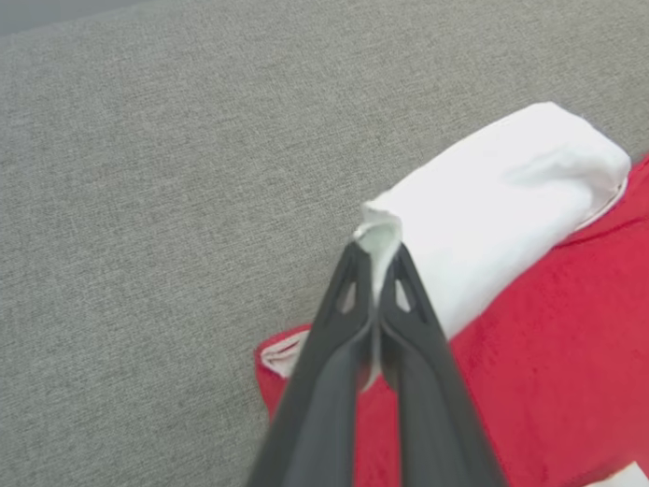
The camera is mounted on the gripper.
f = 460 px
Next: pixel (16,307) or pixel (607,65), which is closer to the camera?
Pixel (16,307) is closest.
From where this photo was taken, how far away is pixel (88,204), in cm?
Estimated at 22.4 cm.
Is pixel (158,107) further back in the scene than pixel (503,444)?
Yes
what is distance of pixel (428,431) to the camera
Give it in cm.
Close to 6.4 cm.
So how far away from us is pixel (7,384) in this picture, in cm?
Depth: 19.3 cm.
